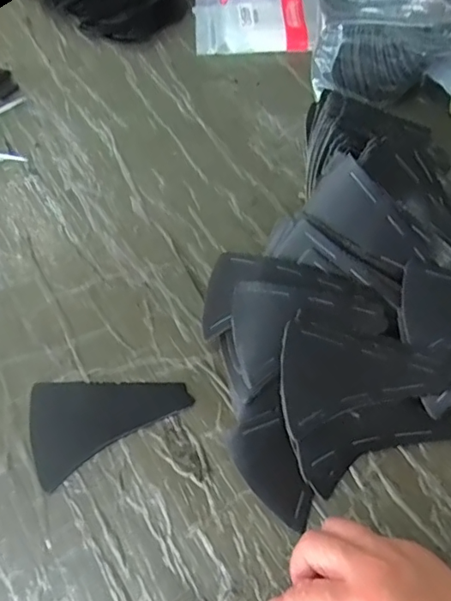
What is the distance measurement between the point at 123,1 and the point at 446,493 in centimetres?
68.4

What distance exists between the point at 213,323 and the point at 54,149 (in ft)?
0.94

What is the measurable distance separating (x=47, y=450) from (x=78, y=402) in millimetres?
42

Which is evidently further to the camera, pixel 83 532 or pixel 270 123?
pixel 270 123

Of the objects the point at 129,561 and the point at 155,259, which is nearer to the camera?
the point at 129,561

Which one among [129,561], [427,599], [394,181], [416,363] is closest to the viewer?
[427,599]

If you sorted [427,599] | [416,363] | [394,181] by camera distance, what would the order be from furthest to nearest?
1. [394,181]
2. [416,363]
3. [427,599]

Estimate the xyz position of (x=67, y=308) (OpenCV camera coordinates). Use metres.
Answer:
(-0.139, 0.007, 0.464)

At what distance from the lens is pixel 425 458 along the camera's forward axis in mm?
397

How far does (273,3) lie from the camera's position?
2.233 feet

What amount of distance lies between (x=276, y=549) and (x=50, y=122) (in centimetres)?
49.3

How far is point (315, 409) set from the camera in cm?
39.2

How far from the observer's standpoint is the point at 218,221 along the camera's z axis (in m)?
0.52

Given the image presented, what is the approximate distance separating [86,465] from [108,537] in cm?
5.4

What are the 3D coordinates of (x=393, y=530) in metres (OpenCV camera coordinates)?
(0.116, 0.158, 0.367)

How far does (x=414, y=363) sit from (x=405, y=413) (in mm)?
39

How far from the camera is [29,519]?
0.37 metres

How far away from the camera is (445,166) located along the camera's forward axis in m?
0.55

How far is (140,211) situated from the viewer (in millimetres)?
528

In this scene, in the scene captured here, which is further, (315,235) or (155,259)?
(155,259)

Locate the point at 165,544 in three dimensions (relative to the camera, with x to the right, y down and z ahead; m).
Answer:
(-0.041, 0.167, 0.364)

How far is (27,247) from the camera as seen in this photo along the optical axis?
1.633 feet

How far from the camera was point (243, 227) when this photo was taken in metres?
0.52
